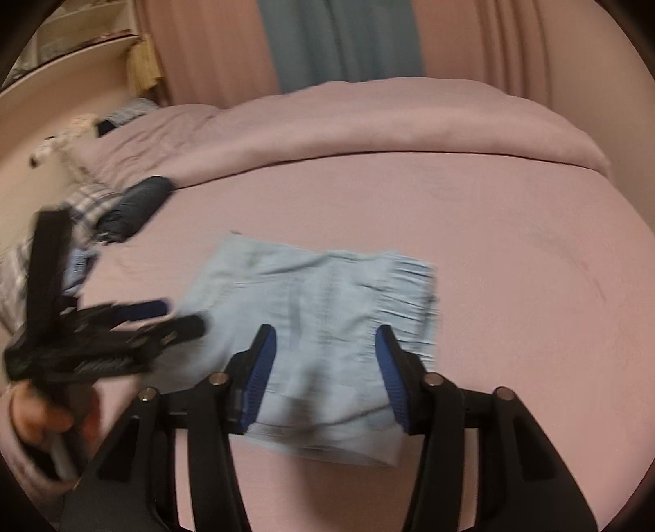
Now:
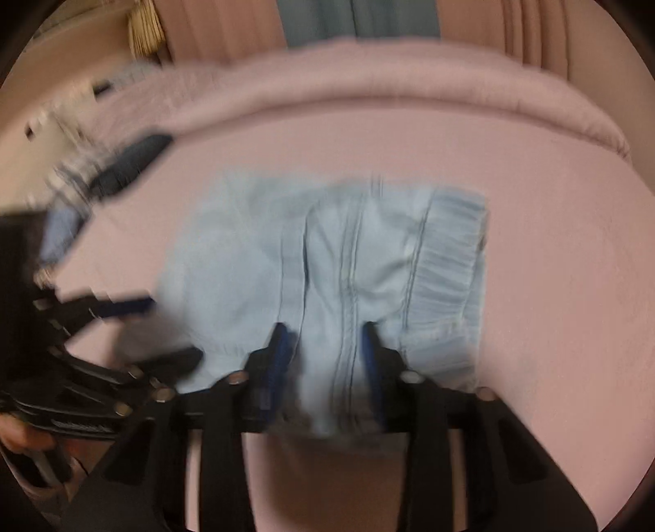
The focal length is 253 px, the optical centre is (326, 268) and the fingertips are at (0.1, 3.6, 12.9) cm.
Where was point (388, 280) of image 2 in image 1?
[353, 331]
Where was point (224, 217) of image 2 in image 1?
[227, 277]
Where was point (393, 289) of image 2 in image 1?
[357, 337]
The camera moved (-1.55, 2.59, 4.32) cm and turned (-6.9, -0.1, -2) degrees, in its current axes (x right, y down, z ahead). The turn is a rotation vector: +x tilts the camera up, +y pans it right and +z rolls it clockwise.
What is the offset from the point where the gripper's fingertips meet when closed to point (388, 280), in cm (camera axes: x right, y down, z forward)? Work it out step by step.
Same point in image 1: (353, 331)
Lens distortion: small
Without the rotation = (353, 331) rotated by (6.9, 0.1, 2) degrees = (351, 300)
Disparity in x = 351 - 388 = -37 px
Pixels from centre = 351 - 326 = 25 px
Depth = (focal length × move right - pixels from centre × move ahead) / disparity = (253 × (-1.55) - 25 × 4.32) / (-37) = (-392.15 - 108) / (-37) = -500.15 / (-37) = 13.5 cm
Right of the camera = (x - centre x) × depth / focal length = (388 - 326) × 13.5 / 253 = 3.3 cm
Down from the camera = (y - centre y) × depth / focal length = (280 - 268) × 13.5 / 253 = 0.6 cm
Offset = (right, down, depth) - fingertips = (3.3, 0.6, 13.5) - (0.1, 3.6, 12.9) = (3.2, -3.0, 0.6) cm
If I closed now, would that point be between the fingertips? no
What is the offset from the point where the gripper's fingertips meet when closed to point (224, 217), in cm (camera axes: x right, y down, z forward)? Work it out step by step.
Same point in image 1: (227, 277)
Lens distortion: too large to triangulate
Depth by eye ≈ 21.3 cm
Right of the camera ≈ -9.3 cm
Down from the camera ≈ -4.7 cm
Offset = (right, down, depth) - fingertips = (-9.3, -4.7, 21.3) - (0.1, 3.6, 12.9) = (-9.4, -8.3, 8.4) cm
If I closed now, would that point be between the fingertips? no
